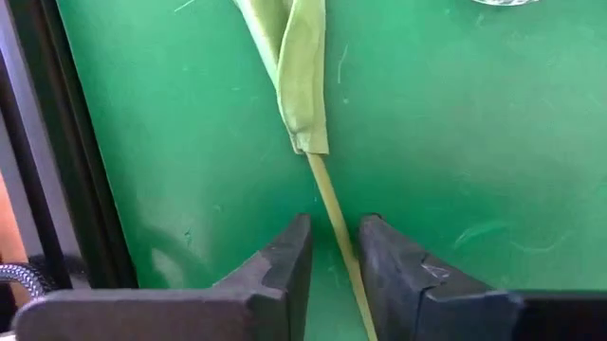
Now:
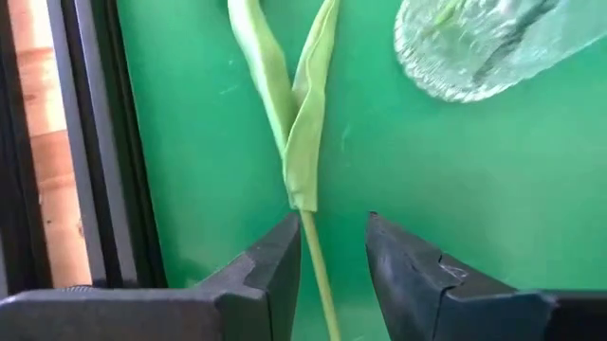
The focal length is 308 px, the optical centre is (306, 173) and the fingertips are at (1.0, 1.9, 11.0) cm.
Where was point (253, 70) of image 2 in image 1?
out of view
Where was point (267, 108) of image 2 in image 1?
[245, 13]
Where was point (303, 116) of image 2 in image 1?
[295, 23]
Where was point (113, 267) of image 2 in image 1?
[49, 236]
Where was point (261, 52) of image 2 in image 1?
out of view
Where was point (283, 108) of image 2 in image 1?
[267, 12]
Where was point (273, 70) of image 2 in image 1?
out of view
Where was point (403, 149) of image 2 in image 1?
[423, 76]
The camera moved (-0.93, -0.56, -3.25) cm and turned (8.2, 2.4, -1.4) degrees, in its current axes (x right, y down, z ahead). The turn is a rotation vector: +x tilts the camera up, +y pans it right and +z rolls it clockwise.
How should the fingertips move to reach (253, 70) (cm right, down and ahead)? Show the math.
Match in image 1: out of view, so can't triangulate
Depth ≈ 12.9 cm
Right of the camera = (x - centre x) × depth / focal length = (253 - 306) × 12.9 / 308 = -2.2 cm
Down from the camera = (y - centre y) × depth / focal length = (70 - 173) × 12.9 / 308 = -4.3 cm
Offset = (right, down, depth) - fingertips = (-2.2, -4.3, 12.9) - (1.0, 1.9, 11.0) = (-3.2, -6.2, 1.9) cm
Between the fingers? no
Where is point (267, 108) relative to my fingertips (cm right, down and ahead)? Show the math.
Match in image 1: (245, 13)
Lens distortion: small
With the camera's turn undone = (245, 13) rotated by (-8.2, -2.4, 1.4) degrees = (239, 63)
Parallax in y = 63 - 108 = -45 px
Pixels from centre = 63 - 173 = -110 px
Depth = (focal length × move down - pixels from centre × move ahead) / parallax = (308 × (-0.56) - (-110) × (-3.25)) / (-45) = (-172.48 - 357.5) / (-45) = -529.98 / (-45) = 11.8 cm
Right of the camera = (x - centre x) × depth / focal length = (267 - 306) × 11.8 / 308 = -1.5 cm
Down from the camera = (y - centre y) × depth / focal length = (108 - 173) × 11.8 / 308 = -2.5 cm
Offset = (right, down, depth) - fingertips = (-1.5, -2.5, 11.8) - (1.0, 1.9, 11.0) = (-2.5, -4.4, 0.8) cm
Between the fingers? no
